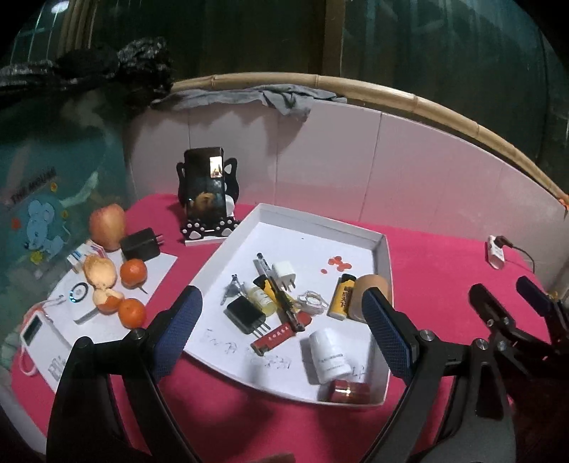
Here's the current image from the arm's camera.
| real distance the white plug at <285, 272> to the red cap at <350, 390> | 18.0 cm |
| range to the white bottle at <329, 356> | 19.6 cm |
| the pen at <276, 289> ↔ the white tray at <386, 256> distance | 19.4 cm |
| sensor-to-white tray at <386, 256> distance | 33.7 cm |
| measured distance the white bottle at <329, 356> to the black charger at <245, 315> | 11.1 cm |
| shallower of the white plug at <285, 272> and the red cap at <350, 390> | the red cap |
